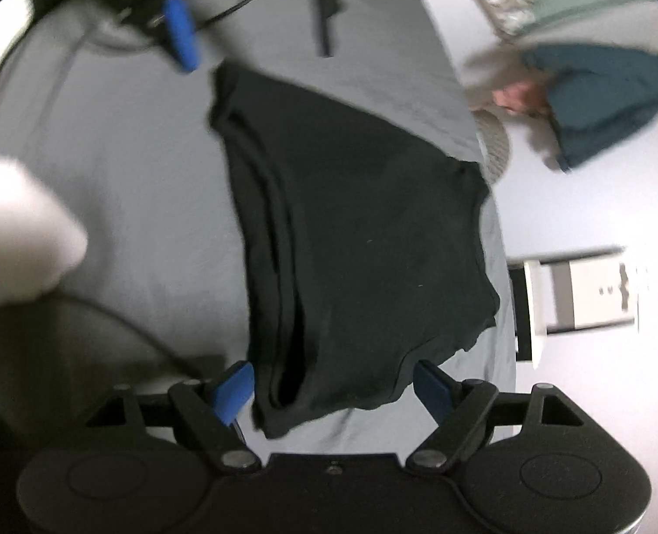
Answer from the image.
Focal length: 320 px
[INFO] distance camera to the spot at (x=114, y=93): 14 cm
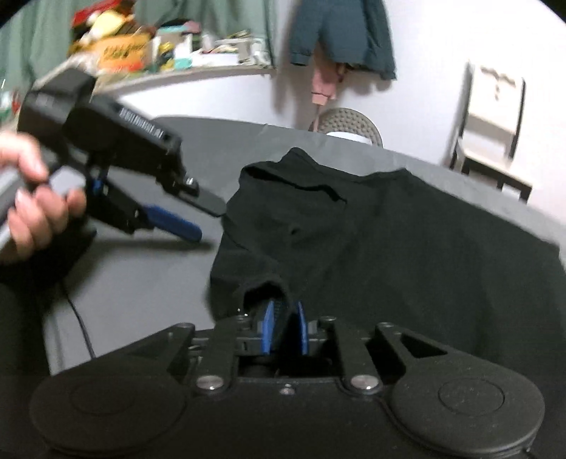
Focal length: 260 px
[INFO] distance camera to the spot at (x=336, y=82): 116 cm
